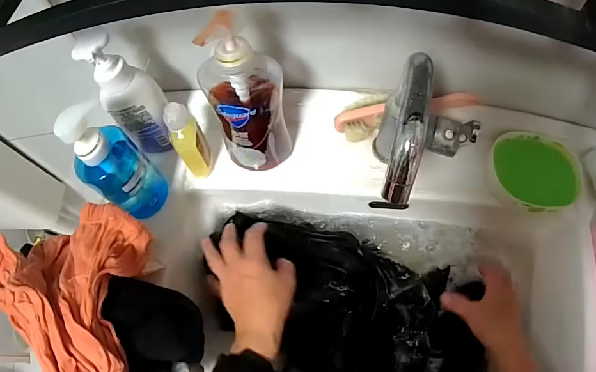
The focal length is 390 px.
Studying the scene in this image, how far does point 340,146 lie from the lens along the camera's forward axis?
0.51 meters

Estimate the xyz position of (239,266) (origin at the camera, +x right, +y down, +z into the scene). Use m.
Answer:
(-0.063, 0.084, 0.412)

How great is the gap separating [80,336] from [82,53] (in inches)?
10.34

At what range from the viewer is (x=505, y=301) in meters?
0.39

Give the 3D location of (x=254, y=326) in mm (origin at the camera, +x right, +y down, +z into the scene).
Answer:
(-44, 135, 365)

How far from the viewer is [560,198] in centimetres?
49.0

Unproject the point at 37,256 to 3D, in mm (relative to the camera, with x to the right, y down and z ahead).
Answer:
(-284, 60, 352)

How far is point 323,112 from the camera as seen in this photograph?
50.4 centimetres

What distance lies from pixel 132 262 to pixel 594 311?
1.856 ft

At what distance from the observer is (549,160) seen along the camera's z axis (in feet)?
1.58

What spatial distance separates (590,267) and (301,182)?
41.1cm

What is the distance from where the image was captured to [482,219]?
1.744 feet

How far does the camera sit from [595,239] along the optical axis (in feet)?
1.39

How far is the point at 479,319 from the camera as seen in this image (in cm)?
37.8

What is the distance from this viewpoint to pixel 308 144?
508mm
